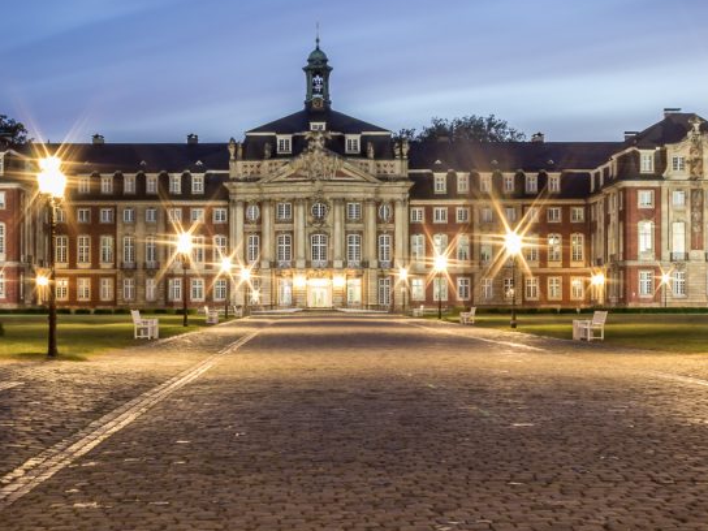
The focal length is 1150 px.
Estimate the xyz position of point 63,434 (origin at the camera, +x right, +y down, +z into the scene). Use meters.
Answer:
(-3.46, 2.00, 13.61)

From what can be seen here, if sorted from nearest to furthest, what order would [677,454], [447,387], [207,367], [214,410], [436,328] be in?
[677,454] < [214,410] < [447,387] < [207,367] < [436,328]

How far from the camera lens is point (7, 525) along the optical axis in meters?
8.27

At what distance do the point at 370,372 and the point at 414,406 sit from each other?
6.90 meters

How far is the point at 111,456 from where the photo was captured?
38.6 feet

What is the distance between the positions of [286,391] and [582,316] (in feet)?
153

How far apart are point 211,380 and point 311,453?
10076 mm

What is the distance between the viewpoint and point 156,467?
10.9 m

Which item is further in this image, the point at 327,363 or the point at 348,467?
the point at 327,363

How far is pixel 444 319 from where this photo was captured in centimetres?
7032

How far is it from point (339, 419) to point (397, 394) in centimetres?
377

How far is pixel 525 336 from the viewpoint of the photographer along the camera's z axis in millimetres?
42455

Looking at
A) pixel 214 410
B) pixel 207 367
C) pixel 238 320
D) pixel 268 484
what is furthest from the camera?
pixel 238 320

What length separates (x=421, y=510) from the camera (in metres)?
8.75

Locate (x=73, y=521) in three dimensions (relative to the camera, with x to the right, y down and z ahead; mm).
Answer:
(-2053, 1872, 8390)

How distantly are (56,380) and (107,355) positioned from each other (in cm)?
805

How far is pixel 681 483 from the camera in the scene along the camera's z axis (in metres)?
9.99

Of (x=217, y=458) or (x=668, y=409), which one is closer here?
(x=217, y=458)

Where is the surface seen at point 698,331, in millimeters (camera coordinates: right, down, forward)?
(13150, 2513, 44423)

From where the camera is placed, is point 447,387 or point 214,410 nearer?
point 214,410

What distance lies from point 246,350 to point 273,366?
718 centimetres

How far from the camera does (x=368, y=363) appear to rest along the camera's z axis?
86.4 ft

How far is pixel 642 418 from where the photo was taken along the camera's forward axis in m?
15.1
